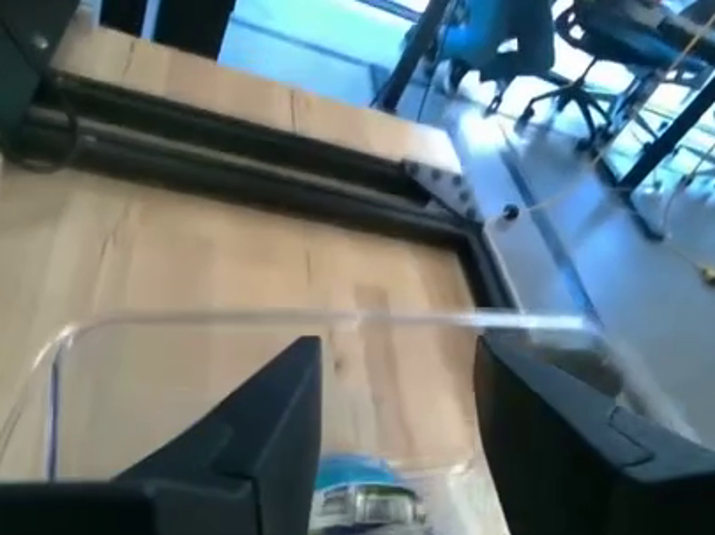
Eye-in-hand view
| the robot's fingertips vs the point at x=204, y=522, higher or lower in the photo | Higher. |
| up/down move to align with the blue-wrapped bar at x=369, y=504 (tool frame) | 12.5 cm down. |
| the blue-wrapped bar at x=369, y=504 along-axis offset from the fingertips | 9.4 cm. |
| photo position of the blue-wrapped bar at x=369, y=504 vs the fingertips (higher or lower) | Lower. |
